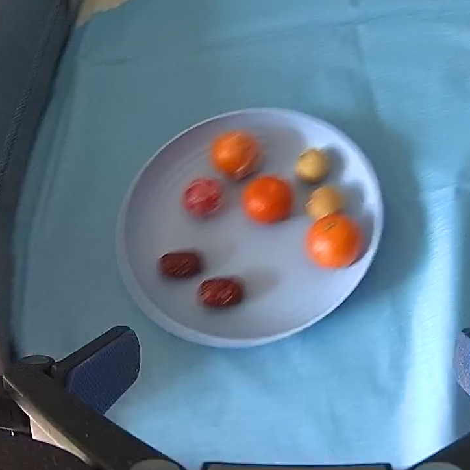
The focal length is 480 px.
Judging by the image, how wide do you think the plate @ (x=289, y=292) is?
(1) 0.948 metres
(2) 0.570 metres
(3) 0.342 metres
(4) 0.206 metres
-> 4
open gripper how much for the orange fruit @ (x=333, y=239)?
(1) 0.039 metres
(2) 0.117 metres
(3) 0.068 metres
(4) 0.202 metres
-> 1
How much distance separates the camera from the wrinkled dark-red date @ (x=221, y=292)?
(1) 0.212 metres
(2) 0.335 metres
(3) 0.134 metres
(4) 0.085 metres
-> 2
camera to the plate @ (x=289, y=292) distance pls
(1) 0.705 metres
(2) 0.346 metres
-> 2
